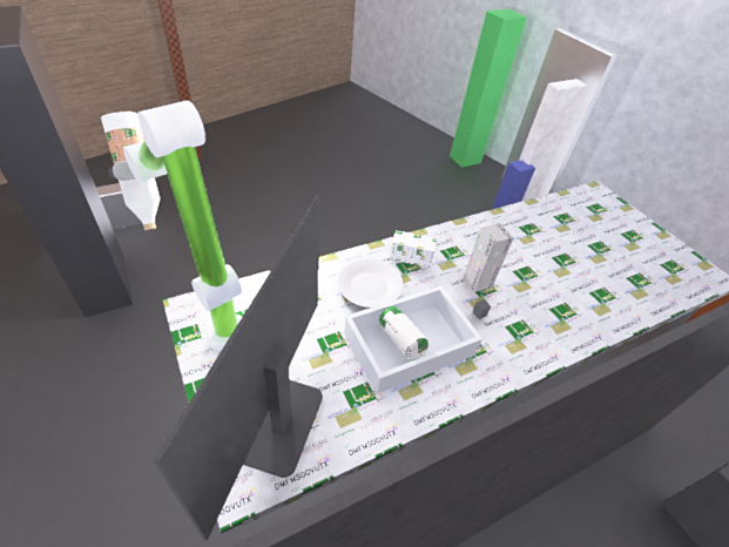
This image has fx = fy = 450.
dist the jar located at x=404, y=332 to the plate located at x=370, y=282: 275 mm
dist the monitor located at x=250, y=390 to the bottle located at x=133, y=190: 732 mm
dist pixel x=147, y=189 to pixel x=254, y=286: 392 mm
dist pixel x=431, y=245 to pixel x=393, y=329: 361 mm
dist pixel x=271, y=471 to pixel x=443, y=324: 598 mm
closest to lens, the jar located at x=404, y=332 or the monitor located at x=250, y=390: the monitor
